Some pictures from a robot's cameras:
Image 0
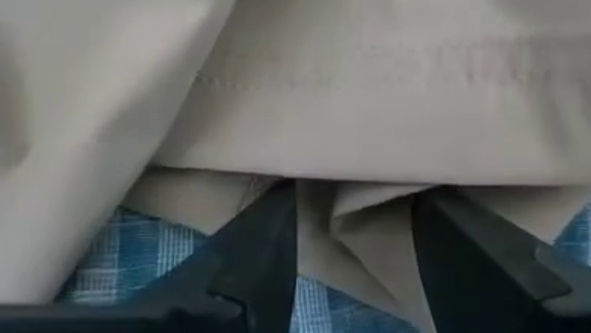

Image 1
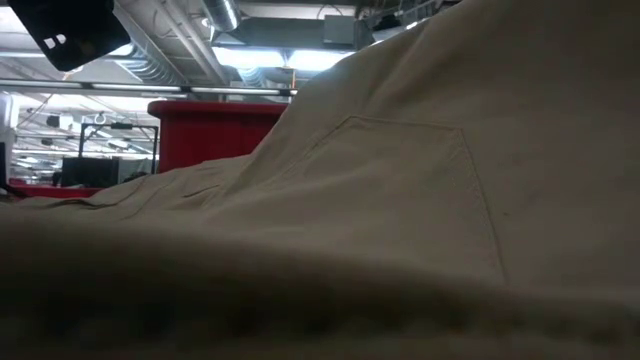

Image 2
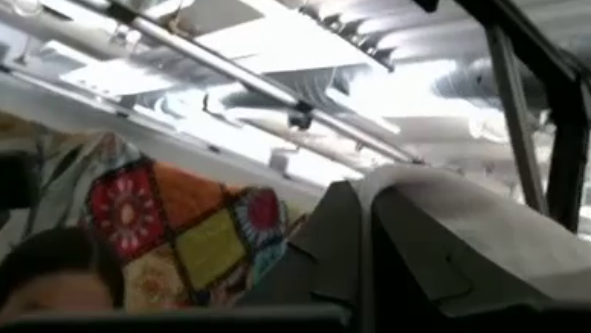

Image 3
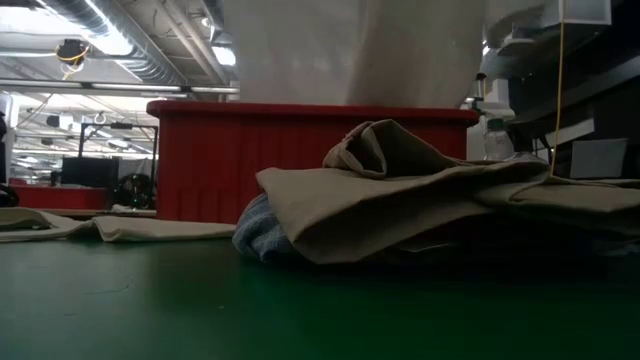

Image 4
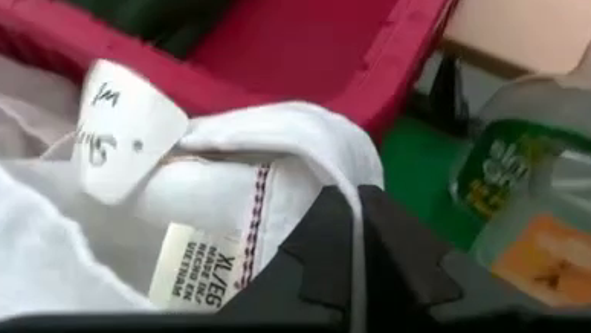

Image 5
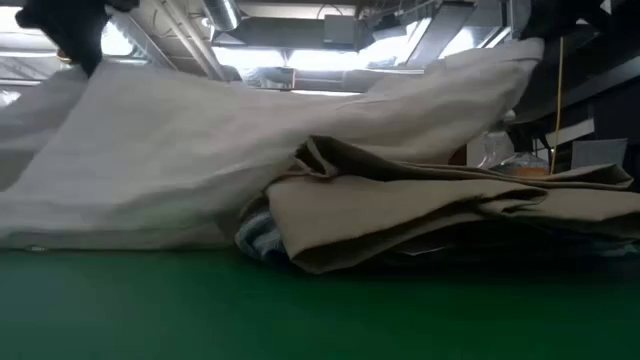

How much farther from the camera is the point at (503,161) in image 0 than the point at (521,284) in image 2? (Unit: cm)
2.7cm
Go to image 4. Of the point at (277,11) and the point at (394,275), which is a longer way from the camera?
The point at (277,11)
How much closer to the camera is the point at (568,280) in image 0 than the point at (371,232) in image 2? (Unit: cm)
2.3cm
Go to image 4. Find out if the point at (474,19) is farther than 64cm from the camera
No
